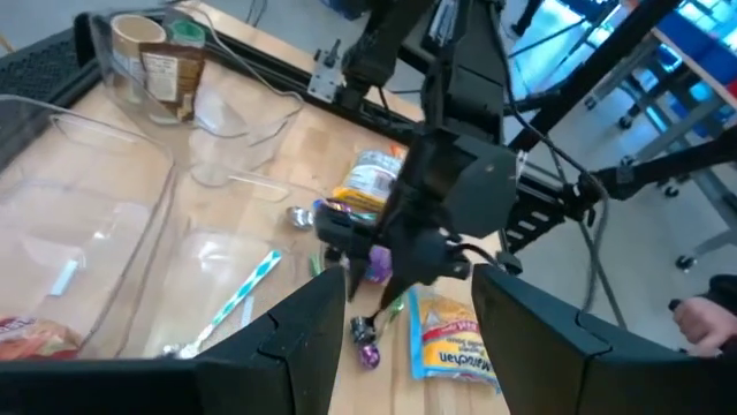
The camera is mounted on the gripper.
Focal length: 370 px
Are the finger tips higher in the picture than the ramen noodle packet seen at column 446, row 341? yes
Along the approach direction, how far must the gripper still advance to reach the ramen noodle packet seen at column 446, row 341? ~297 mm
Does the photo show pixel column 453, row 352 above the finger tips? no
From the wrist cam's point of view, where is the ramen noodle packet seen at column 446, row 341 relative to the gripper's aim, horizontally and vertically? right by 85 mm / down by 266 mm
